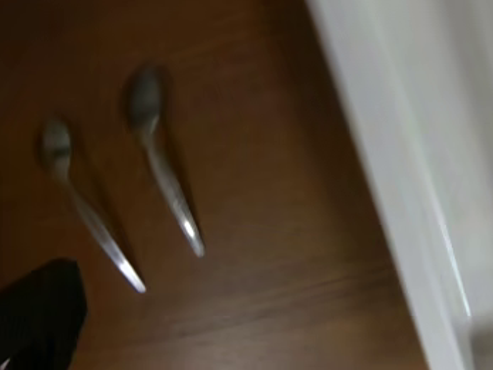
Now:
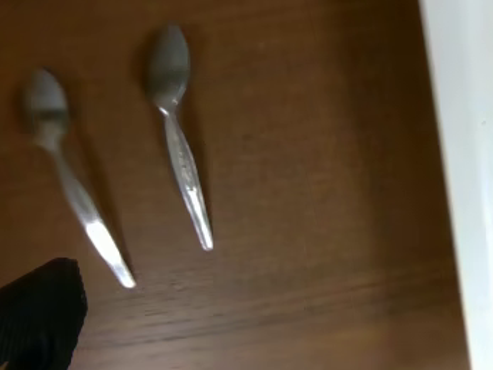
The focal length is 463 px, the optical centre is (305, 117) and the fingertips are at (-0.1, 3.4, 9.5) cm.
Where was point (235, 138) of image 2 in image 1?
[208, 158]
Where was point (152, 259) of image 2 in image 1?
[157, 267]
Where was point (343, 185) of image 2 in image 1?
[304, 191]
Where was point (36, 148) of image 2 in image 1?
[54, 181]
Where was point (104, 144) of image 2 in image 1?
[105, 173]
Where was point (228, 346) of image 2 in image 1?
[231, 340]
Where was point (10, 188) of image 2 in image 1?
[40, 215]
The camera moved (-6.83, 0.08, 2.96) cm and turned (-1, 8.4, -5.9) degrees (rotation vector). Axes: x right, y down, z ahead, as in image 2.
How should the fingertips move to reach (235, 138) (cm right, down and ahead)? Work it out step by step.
Match in image 1: (208, 158)
Lens distortion: small
Corrected for the turn = (208, 158) rotated by (1, -8.4, 5.9) degrees = (131, 137)
Parallax in x = 131 − 235 = -104 px
Pixels from centre = 131 − 305 = -174 px
Depth = (focal length × move right − pixels from centre × move ahead) / parallax = (463 × (-6.83) − (-174) × 2.96) / (-104) = (-3162.29 − (-515.04)) / (-104) = -2647.25 / (-104) = 25.5 cm
Right of the camera = (x − centre x) × depth / focal length = (235 − 305) × 25.5 / 463 = -3.9 cm
Down from the camera = (y − centre y) × depth / focal length = (138 − 117) × 25.5 / 463 = 1.2 cm
From the fingertips = (right, down, depth) − fingertips = (-3.9, 1.2, 25.5) − (-0.1, 3.4, 9.5) = (-3.8, -2.2, 16.0) cm
Between the fingers? no
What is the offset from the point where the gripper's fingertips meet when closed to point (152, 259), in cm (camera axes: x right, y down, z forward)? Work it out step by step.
Match in image 1: (157, 267)
Lens distortion: small
Corrected for the turn = (157, 267) rotated by (1, -8.4, 5.9) degrees = (64, 247)
Parallax in x = 64 − 152 = -88 px
Pixels from centre = 64 − 305 = -241 px
Depth = (focal length × move right − pixels from centre × move ahead) / parallax = (463 × (-6.83) − (-241) × 2.96) / (-88) = (-3162.29 − (-713.36)) / (-88) = -2448.93 / (-88) = 27.8 cm
Right of the camera = (x − centre x) × depth / focal length = (152 − 305) × 27.8 / 463 = -9.2 cm
Down from the camera = (y − centre y) × depth / focal length = (259 − 117) × 27.8 / 463 = 8.5 cm
From the fingertips = (right, down, depth) − fingertips = (-9.2, 8.5, 27.8) − (-0.1, 3.4, 9.5) = (-9.1, 5.1, 18.3) cm
Between the fingers? no
